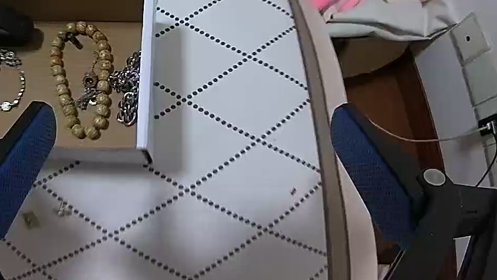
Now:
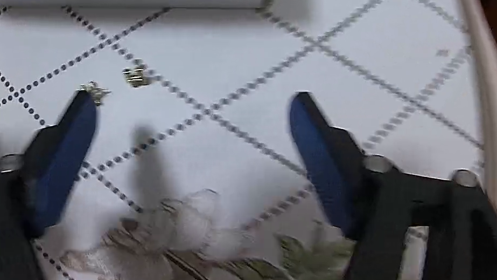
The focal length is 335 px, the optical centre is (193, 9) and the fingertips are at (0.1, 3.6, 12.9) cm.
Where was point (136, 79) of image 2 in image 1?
[60, 212]
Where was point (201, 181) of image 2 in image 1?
[111, 277]
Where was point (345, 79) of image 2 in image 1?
[210, 214]
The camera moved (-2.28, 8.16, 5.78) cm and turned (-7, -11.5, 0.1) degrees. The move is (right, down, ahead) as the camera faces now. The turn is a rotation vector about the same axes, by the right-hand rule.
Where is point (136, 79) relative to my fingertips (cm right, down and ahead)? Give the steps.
In image 1: (60, 212)
Lens distortion: too large to triangulate
Estimated depth ≈ 16.3 cm
Right of the camera = (x - centre x) × depth / focal length = (136 - 193) × 16.3 / 335 = -2.8 cm
Down from the camera = (y - centre y) × depth / focal length = (79 - 9) × 16.3 / 335 = 3.4 cm
Offset = (right, down, depth) - fingertips = (-2.8, 3.4, 16.3) - (0.1, 3.6, 12.9) = (-2.9, -0.2, 3.4) cm
Between the fingers? no
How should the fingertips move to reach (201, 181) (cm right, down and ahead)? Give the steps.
In image 1: (111, 277)
Lens distortion: too large to triangulate
Estimated depth ≈ 13.8 cm
Right of the camera ≈ 0.3 cm
Down from the camera ≈ 7.8 cm
Offset = (right, down, depth) - fingertips = (0.3, 7.8, 13.8) - (0.1, 3.6, 12.9) = (0.2, 4.2, 0.9) cm
Between the fingers? no
